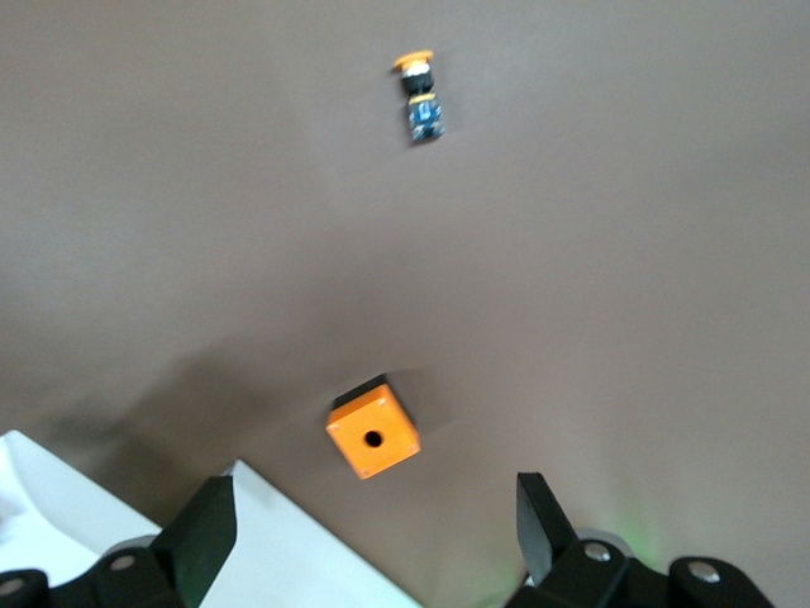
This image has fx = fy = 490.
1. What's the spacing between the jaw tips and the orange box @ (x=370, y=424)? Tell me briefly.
Approximately 36.6 centimeters.
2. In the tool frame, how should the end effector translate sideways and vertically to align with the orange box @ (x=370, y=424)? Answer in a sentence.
It's 2.6 centimeters left and 10.8 centimeters down in the gripper's frame.
